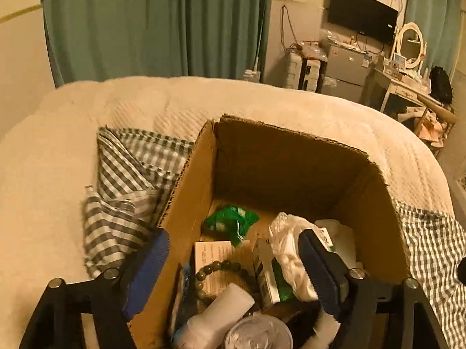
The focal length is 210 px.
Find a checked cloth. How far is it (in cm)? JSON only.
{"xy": [124, 182], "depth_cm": 32.5}
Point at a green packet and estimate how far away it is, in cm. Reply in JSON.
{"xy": [231, 221], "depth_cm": 27.0}
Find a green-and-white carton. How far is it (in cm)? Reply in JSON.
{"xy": [269, 281], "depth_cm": 18.7}
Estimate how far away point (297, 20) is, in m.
1.512
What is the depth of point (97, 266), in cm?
20.3
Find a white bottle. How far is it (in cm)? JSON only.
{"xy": [217, 322], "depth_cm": 15.5}
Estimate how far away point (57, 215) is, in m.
0.222
